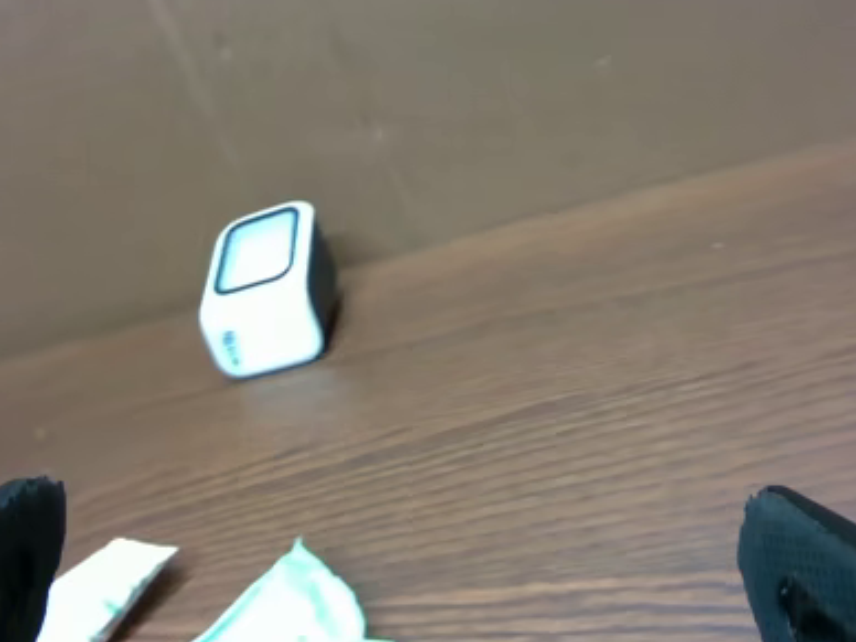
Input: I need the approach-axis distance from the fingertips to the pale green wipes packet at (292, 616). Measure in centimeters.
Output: 13.6
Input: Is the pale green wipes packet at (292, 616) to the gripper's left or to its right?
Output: left
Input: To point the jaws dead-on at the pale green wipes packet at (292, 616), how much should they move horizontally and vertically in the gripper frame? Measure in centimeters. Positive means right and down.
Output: [-4.6, 18.8]
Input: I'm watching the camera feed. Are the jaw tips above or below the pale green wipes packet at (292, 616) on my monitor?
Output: above
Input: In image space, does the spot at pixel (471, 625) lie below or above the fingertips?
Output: below
